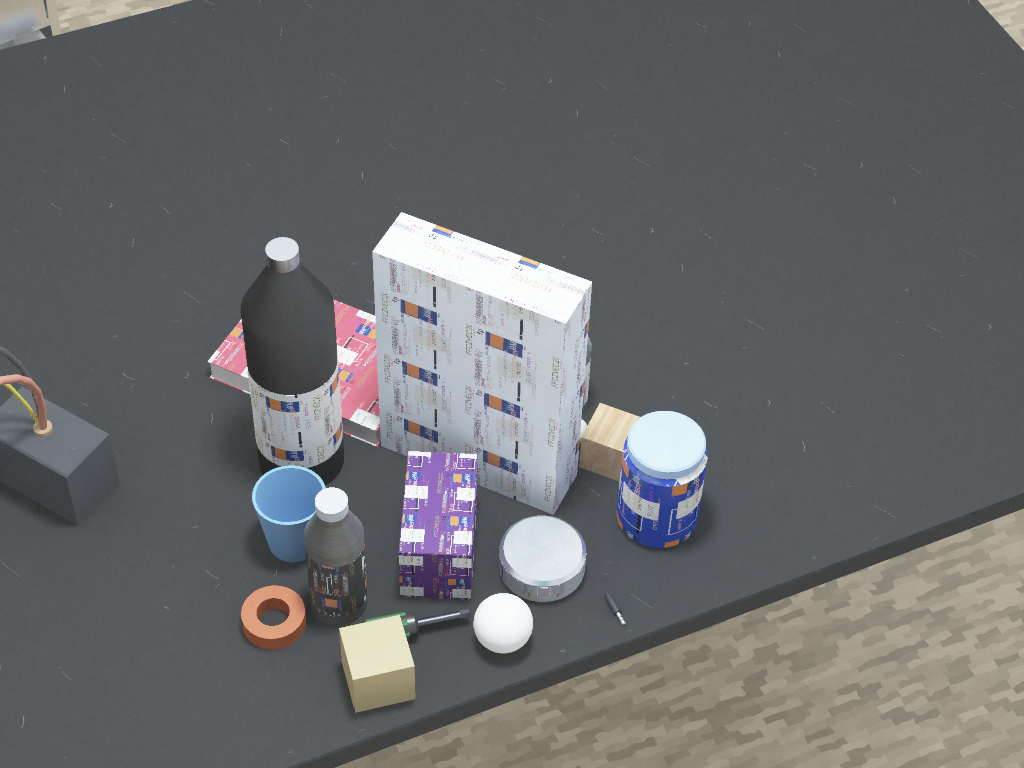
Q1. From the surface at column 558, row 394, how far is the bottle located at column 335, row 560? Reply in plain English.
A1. My estimate is 0.26 m.

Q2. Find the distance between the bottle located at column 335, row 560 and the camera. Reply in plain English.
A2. 1.86 m, roughly.

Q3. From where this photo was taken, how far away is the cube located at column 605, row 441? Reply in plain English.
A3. Its depth is about 2.03 m.

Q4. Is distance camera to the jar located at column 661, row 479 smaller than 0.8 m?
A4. No

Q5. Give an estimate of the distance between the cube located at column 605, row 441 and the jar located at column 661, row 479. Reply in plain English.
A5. It's about 0.12 m.

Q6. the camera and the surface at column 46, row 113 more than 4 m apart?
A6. No

